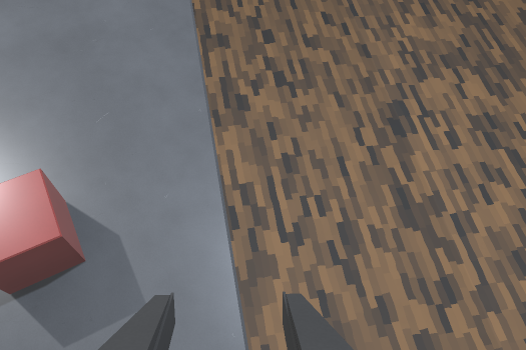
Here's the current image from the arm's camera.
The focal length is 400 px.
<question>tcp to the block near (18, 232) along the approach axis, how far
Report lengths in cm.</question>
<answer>7.9 cm.</answer>
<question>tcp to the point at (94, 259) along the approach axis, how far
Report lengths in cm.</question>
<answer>11.2 cm.</answer>
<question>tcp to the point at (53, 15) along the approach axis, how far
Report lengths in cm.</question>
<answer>25.3 cm.</answer>
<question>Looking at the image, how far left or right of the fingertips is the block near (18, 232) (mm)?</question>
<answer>108 mm left.</answer>
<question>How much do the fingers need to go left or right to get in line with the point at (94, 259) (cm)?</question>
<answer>8.4 cm left.</answer>
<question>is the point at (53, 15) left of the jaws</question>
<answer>Yes.</answer>
